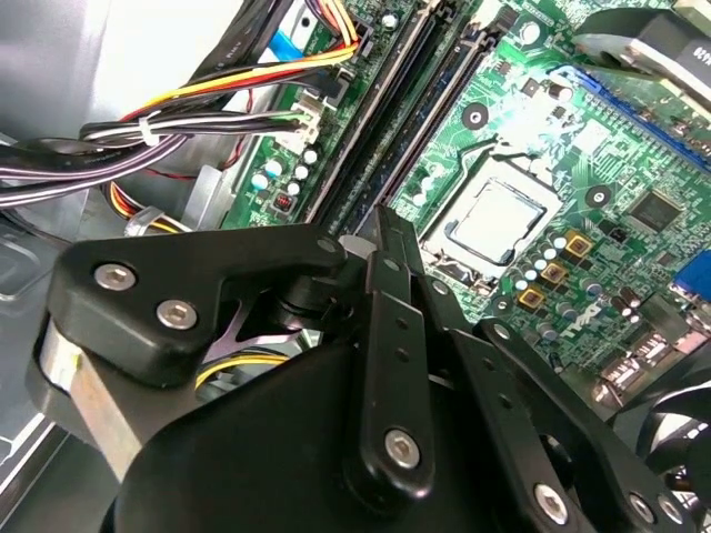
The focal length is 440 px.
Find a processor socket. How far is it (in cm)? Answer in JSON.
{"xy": [490, 219], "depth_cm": 21.7}
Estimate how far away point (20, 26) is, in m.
0.20
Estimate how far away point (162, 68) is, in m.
0.21
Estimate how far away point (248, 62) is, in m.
0.15
